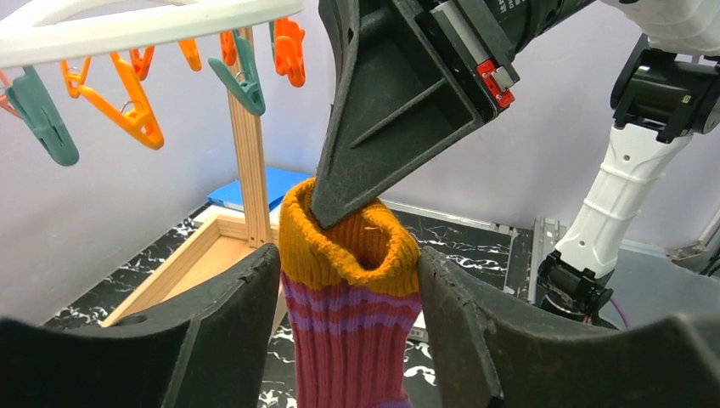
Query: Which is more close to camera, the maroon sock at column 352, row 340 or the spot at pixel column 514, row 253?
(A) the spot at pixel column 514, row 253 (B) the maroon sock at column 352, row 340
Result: B
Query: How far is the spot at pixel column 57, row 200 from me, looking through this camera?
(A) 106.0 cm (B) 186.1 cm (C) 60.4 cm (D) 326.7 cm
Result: C
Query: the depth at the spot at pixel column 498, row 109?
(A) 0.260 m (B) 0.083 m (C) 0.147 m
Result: C
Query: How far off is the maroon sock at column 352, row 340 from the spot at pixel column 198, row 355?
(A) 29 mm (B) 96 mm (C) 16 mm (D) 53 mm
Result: B
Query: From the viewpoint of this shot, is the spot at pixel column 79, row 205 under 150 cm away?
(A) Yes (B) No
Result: A
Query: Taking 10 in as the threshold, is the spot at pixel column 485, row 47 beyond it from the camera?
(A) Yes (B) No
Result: B
